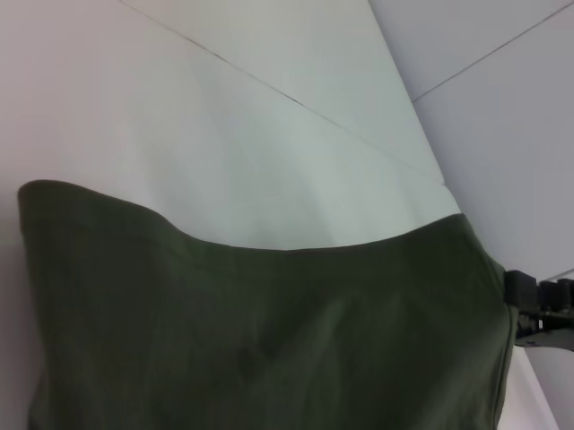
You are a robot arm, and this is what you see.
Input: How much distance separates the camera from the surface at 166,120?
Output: ~36.2 cm
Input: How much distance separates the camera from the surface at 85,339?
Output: ~20.4 cm
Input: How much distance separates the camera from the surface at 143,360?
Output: ~22.0 cm
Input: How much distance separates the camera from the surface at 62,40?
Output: ~31.7 cm
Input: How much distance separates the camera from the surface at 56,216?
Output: ~21.5 cm
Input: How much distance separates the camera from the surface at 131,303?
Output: ~22.5 cm
